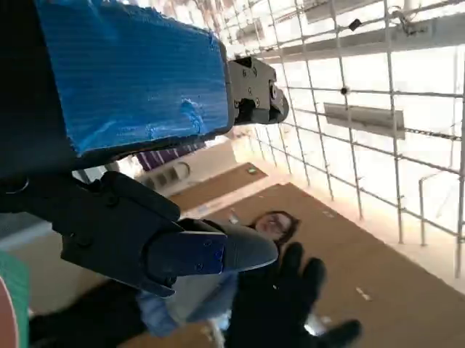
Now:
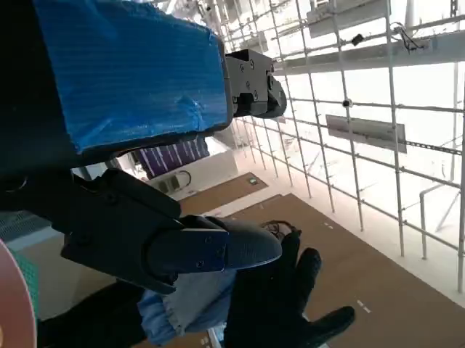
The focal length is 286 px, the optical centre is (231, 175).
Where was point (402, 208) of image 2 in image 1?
[401, 195]
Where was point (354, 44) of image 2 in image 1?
[352, 30]
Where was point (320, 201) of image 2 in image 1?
[319, 190]
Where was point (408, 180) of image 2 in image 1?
[407, 167]
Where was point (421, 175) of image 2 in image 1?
[420, 161]
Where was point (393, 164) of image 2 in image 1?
[392, 151]
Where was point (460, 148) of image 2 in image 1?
[459, 134]
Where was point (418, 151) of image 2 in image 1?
[417, 138]
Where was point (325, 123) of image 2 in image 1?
[323, 111]
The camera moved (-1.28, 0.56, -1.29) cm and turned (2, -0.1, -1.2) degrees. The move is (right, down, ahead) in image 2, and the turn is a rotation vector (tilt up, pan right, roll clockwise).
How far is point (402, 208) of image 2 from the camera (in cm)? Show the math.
In image 1: (401, 195)
Lens distortion: small
Without the rotation = (401, 195) rotated by (-2, 0.1, 1.2) degrees = (402, 209)
Disparity in y = 209 − 208 = 1 px, too small to triangulate
Estimated depth ≈ 254.6 cm
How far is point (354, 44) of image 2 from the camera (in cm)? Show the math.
In image 1: (352, 30)
Lens distortion: small
Without the rotation = (352, 30) rotated by (-2, 0.1, 1.2) degrees = (353, 45)
Disparity in x = 353 − 354 = -1 px, too small to triangulate
Estimated depth ≈ 259.5 cm
